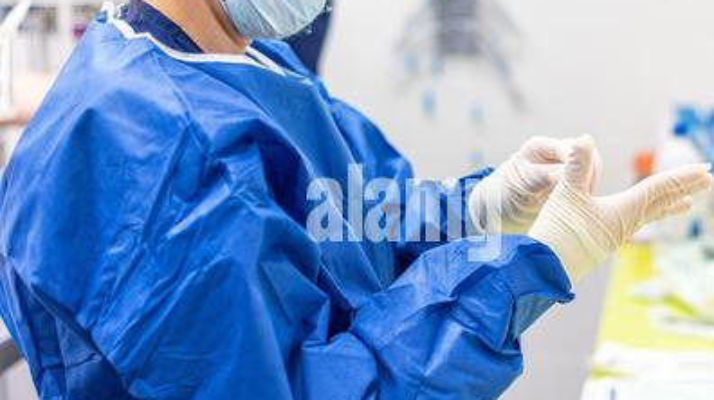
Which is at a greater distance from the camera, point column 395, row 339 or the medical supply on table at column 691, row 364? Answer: the medical supply on table at column 691, row 364
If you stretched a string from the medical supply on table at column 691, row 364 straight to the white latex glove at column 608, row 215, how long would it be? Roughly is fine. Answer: approx. 0.6 m
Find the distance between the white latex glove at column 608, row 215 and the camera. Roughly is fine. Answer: approx. 1.5 m
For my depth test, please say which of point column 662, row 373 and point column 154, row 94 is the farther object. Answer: point column 662, row 373
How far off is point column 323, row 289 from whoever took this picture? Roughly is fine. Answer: approx. 1.5 m
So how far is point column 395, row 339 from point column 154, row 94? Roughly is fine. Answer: approx. 0.3 m
